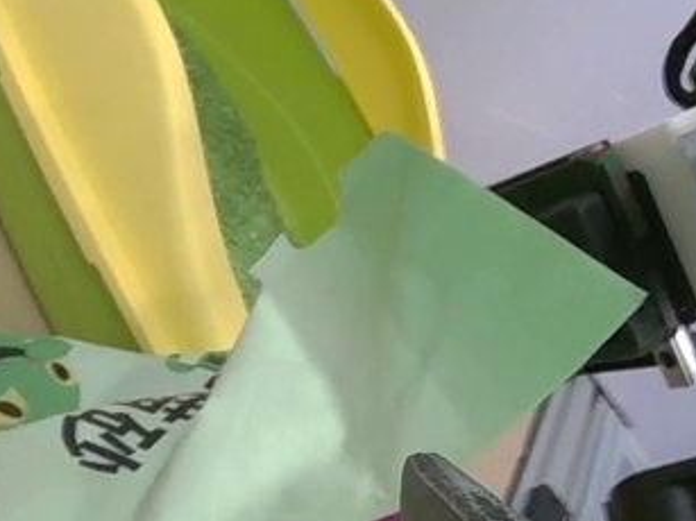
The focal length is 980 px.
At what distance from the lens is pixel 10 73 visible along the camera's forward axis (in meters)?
0.42

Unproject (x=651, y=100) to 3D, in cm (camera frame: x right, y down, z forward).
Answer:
(23.3, -12.3, 79.6)

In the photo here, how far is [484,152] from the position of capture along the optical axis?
33.84 inches

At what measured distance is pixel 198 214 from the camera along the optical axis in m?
0.41

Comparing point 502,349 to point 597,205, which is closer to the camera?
point 502,349

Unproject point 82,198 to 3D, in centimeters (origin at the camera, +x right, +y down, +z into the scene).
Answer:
(-11.6, -2.7, 41.6)

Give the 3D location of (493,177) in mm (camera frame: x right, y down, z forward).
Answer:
(122, -70, 864)

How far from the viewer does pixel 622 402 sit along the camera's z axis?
92.8 cm

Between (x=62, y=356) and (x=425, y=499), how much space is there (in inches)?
8.14

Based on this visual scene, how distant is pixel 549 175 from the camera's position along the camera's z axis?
0.31m

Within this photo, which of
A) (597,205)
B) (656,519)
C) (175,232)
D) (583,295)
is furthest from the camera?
(656,519)

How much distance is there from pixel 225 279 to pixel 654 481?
319 mm

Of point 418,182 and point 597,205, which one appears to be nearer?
point 418,182

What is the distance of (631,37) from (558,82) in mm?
64

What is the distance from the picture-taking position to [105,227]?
1.373ft

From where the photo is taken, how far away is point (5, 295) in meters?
0.46

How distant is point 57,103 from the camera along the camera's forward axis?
42.6 cm

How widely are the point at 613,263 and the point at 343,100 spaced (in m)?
0.38

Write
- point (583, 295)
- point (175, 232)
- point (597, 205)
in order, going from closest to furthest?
point (583, 295)
point (597, 205)
point (175, 232)

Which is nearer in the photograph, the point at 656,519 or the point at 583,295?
the point at 583,295

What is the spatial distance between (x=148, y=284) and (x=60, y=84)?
3.84 inches

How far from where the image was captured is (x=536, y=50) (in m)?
0.81

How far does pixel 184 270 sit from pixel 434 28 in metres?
0.48
